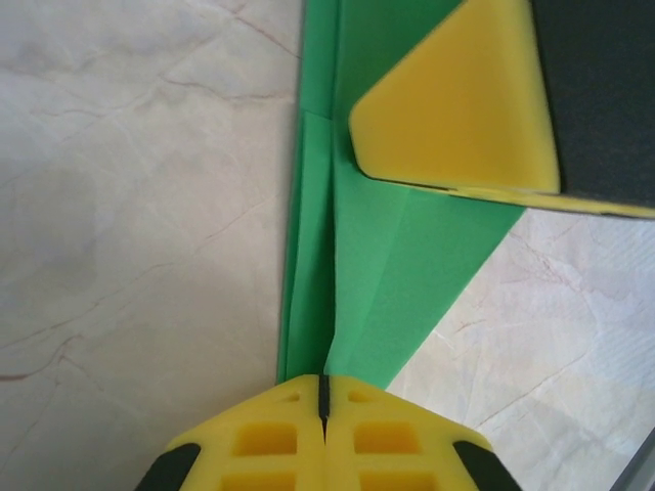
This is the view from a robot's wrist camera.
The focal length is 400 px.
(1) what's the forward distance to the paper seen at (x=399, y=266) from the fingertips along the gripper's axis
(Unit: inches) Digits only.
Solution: 1
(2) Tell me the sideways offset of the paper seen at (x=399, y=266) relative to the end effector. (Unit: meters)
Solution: right: 0.02
